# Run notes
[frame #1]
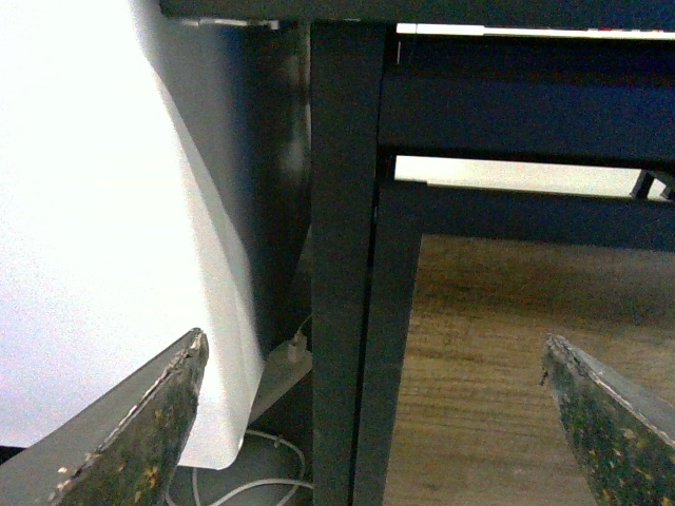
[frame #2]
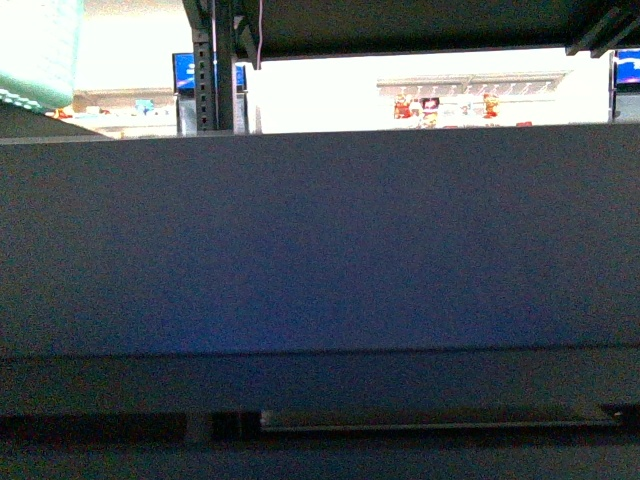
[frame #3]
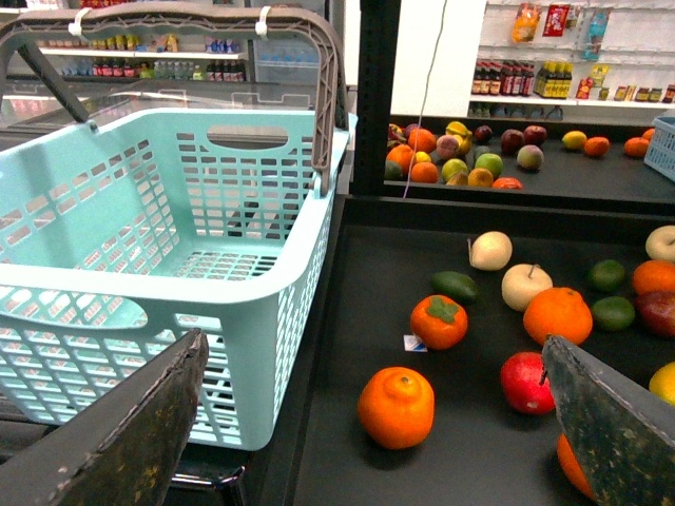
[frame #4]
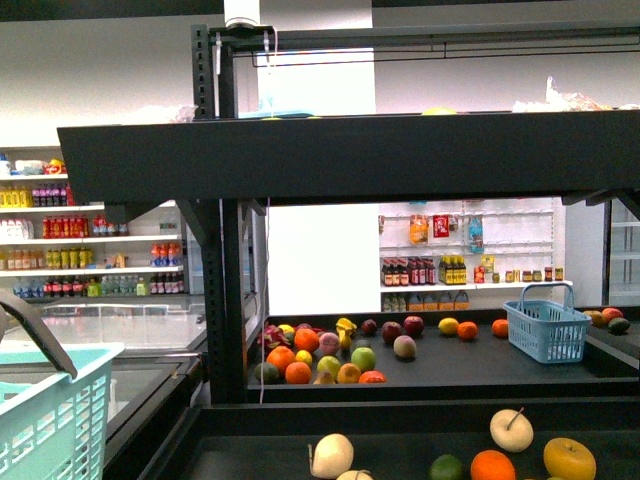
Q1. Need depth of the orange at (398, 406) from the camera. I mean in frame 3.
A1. Estimated at 477 millimeters.

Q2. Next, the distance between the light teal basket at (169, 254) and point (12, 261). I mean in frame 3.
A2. roughly 220 millimeters

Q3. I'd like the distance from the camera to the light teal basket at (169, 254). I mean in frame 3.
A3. Depth: 577 millimeters.

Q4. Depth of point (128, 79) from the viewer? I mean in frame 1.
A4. Roughly 205 millimeters.

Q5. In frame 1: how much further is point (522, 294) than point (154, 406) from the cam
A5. The gap is 216 millimeters.

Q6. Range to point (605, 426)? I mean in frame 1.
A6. Approximately 80 millimeters.

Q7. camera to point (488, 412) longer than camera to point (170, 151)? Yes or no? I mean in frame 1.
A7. yes

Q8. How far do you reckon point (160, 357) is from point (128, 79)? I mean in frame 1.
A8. Close to 175 millimeters.

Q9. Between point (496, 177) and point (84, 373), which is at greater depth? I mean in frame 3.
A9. Point (496, 177) is further away.

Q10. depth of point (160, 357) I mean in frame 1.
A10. Point (160, 357) sits about 84 millimeters away.

